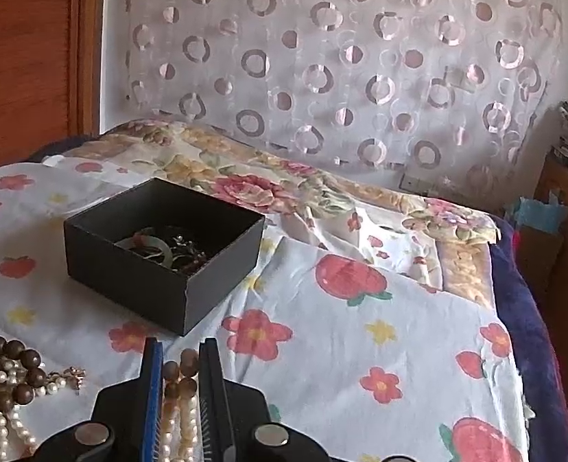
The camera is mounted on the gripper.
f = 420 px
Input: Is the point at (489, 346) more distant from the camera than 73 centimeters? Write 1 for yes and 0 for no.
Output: 0
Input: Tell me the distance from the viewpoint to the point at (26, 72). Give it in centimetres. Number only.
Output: 101.9
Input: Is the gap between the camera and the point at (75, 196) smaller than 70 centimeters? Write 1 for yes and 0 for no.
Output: 1
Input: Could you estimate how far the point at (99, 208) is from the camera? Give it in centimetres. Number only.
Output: 34.5
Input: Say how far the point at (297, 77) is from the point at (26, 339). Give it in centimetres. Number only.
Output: 198.3
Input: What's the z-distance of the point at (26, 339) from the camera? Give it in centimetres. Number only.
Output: 26.1
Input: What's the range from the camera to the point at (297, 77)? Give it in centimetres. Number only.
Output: 203.4
